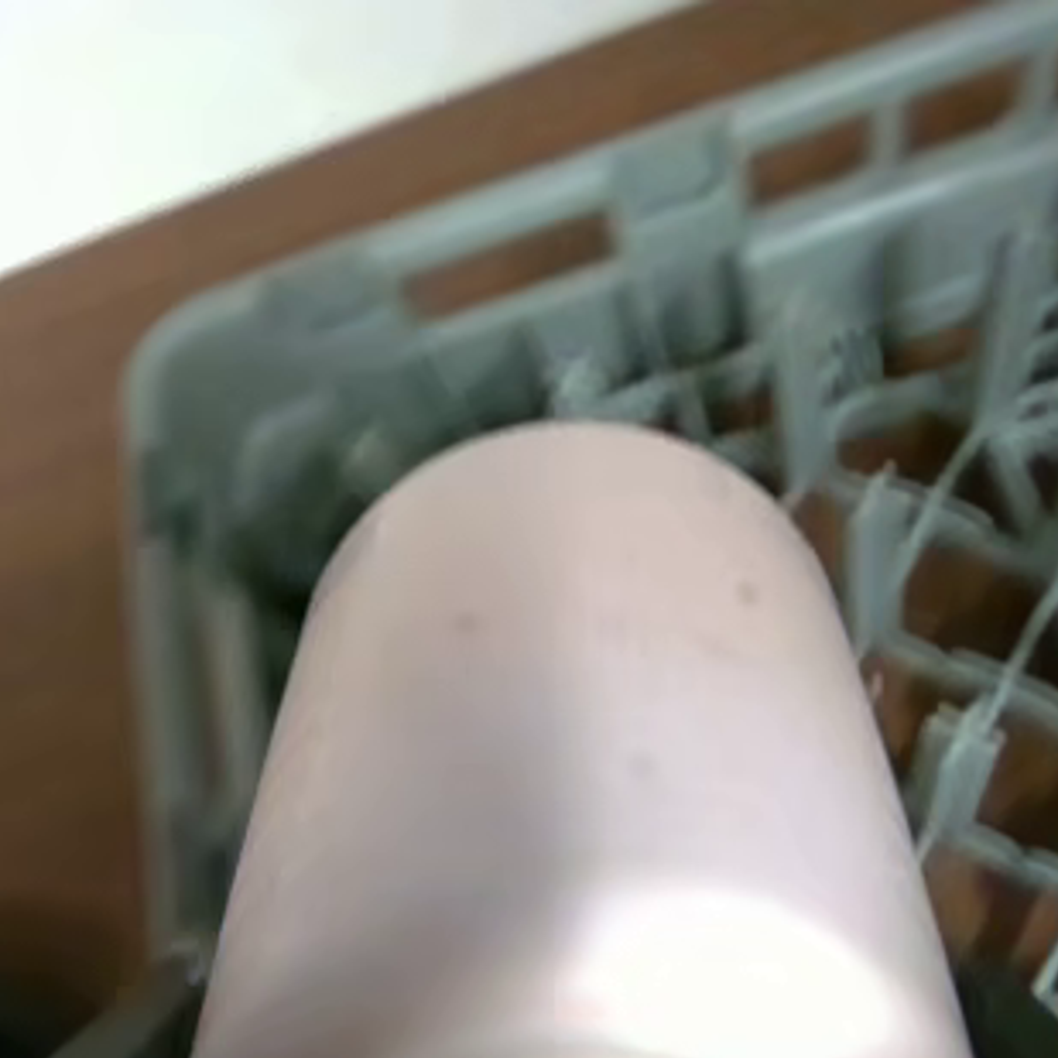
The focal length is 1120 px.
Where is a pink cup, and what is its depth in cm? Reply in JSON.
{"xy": [573, 823], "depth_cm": 8.0}
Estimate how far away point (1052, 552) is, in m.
0.283
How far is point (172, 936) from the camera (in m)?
0.224
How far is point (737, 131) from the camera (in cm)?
27.6
